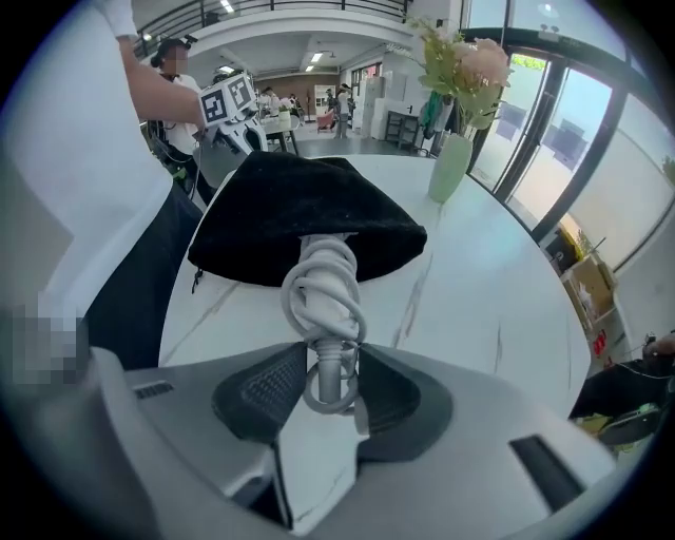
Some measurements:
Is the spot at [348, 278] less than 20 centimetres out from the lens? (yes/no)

Yes.

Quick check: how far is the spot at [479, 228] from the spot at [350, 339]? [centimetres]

It comes to 31.8 centimetres.

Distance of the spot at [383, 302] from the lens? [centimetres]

I'd say 15.8 centimetres.

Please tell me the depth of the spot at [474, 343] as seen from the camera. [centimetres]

That's 12.8 centimetres.

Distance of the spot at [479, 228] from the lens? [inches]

Roughly 9.2 inches.

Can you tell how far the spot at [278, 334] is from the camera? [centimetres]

13.7 centimetres, roughly.

